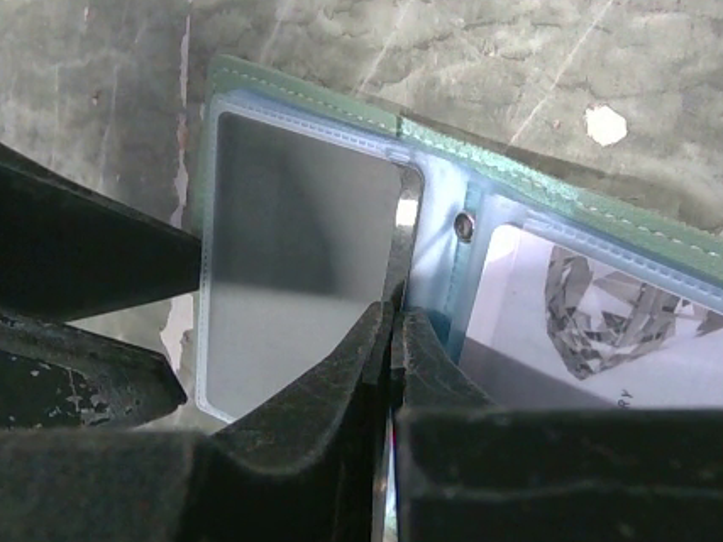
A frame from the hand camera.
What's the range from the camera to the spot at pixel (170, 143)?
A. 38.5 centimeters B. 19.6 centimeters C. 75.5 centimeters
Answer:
B
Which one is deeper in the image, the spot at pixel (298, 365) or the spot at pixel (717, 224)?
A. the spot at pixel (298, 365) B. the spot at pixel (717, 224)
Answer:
A
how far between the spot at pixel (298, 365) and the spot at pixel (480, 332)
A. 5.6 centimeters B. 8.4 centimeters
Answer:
A
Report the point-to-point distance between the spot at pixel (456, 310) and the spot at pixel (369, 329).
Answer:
2.0 centimeters.
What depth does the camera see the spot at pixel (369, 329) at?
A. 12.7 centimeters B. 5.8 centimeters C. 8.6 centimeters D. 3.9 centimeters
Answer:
A
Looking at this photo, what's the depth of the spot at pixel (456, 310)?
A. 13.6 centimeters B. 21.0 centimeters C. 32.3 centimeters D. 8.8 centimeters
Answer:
A
